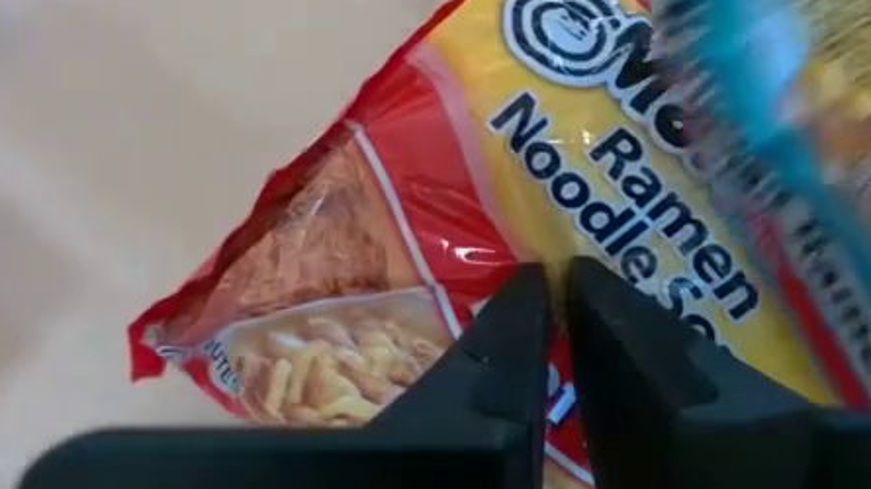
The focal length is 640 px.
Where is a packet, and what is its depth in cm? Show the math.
Location: (502, 155)
Opposite edges: (209, 393), (690, 160)
Size in the image = √((690 − 209)² + (393 − 160)²) = 534 px
True size ≈ 8.5 cm
Depth = focal length × true size ÷ size in the image = 640 × 8.5 ÷ 534 = 10.2 cm
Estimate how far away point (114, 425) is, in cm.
13.1
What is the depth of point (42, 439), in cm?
13.0
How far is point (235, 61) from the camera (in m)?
0.135
